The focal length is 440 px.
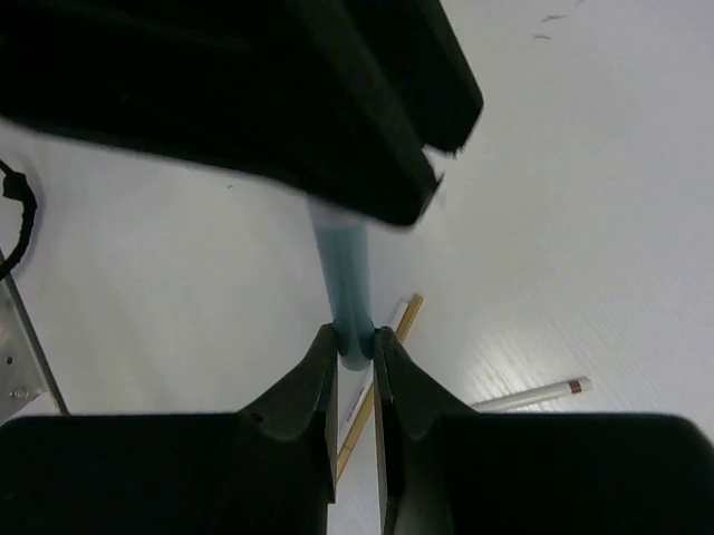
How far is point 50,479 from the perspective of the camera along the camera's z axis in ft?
0.101

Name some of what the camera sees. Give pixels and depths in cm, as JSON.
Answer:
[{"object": "white stick", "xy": [534, 392], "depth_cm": 27.9}, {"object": "pale blue stick", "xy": [344, 269], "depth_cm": 12.1}]

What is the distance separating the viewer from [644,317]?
27.4 centimetres

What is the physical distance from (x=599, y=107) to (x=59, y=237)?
17.43 inches

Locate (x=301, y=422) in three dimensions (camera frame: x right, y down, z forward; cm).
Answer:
(-1.0, 2.5, 7.2)

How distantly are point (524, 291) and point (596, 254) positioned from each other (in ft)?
0.169

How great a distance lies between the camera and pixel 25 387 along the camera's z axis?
352 millimetres

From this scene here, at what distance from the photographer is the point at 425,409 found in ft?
0.263

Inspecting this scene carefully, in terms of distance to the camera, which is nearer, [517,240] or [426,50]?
[426,50]

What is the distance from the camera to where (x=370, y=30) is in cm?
7.4

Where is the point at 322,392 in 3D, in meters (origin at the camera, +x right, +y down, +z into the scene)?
(-0.009, 0.025, 0.090)

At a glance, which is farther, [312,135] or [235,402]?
[235,402]

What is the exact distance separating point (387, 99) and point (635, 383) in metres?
0.277

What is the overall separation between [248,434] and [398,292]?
27.0 cm

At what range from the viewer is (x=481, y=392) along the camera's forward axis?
0.286 meters

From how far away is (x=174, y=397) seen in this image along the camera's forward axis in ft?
1.084

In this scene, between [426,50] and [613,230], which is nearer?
[426,50]

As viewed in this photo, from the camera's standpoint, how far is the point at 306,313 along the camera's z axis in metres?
0.320
